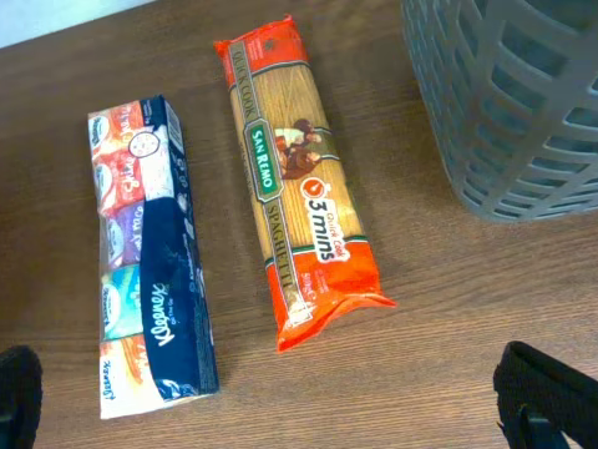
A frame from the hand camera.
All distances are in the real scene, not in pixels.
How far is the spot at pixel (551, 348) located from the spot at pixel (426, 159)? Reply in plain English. The 3D distance between the spot at pixel (551, 348) and the spot at pixel (426, 159) comes to 17.5 cm.
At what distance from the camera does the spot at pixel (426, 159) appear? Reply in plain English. In this image, the depth of the spot at pixel (426, 159) is roughly 35.6 cm.
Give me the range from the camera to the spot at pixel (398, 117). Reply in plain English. The distance from the camera to the spot at pixel (398, 117) is 37.4 cm.
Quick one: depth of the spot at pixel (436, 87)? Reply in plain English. The image puts the spot at pixel (436, 87) at a depth of 25.6 cm.
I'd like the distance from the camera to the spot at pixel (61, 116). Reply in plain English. Relative to the camera, the spot at pixel (61, 116) sits at a depth of 45.6 cm.
